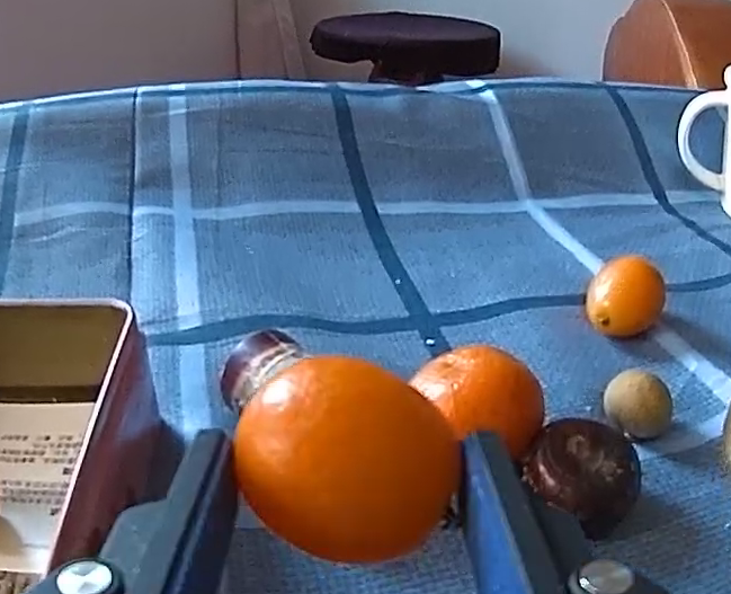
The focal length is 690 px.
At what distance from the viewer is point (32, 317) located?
0.737ft

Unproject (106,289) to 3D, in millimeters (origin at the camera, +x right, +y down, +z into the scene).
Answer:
(-125, -3, 316)

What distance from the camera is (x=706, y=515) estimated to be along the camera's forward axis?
20.6 cm

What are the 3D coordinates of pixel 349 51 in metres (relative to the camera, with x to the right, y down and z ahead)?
(-0.045, -0.740, 1.988)

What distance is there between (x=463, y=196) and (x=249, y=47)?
215.4 centimetres

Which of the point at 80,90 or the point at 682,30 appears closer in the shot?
the point at 682,30

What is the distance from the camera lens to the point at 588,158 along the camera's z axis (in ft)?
1.452

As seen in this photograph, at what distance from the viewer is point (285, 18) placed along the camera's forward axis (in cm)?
229.5

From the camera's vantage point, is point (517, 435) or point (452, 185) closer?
point (517, 435)

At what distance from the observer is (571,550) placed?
8.8 cm

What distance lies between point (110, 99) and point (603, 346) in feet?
1.075

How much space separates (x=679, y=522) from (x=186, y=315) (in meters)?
0.216

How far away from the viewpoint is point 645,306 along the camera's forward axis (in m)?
0.289

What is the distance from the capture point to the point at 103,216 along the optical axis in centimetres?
34.9

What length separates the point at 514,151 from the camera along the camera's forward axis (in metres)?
0.434

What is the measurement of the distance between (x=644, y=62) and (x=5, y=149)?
4.921ft

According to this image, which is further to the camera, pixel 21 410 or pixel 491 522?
pixel 21 410
